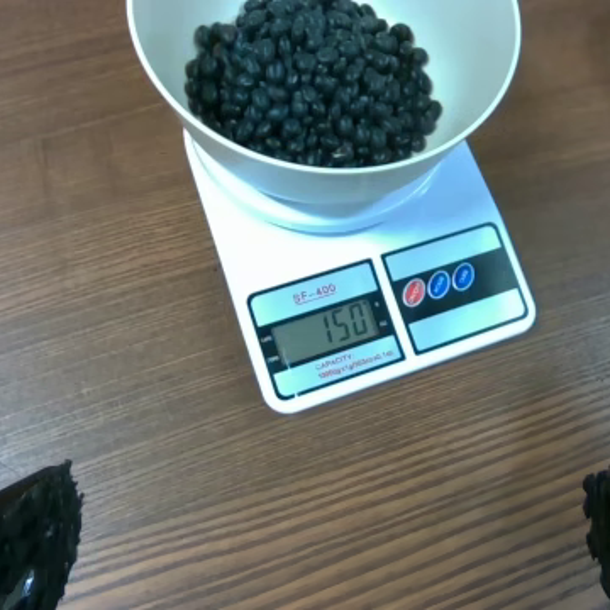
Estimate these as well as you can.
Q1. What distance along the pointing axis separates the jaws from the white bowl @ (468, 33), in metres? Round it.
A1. 0.24 metres

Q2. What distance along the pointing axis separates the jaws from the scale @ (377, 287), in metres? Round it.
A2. 0.19 metres

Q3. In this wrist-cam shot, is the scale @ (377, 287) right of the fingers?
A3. yes

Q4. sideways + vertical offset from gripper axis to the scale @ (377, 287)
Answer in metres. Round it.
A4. 0.02 metres right, then 0.04 metres down

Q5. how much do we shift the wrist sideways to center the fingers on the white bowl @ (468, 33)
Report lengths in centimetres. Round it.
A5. 6 centimetres right

